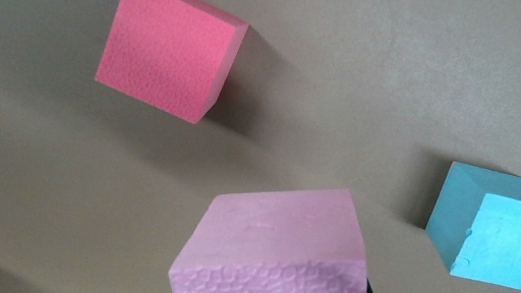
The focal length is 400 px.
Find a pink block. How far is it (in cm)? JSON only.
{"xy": [268, 278], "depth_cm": 11.3}
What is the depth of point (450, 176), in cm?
28.6
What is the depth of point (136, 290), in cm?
32.4
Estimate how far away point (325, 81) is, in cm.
27.2
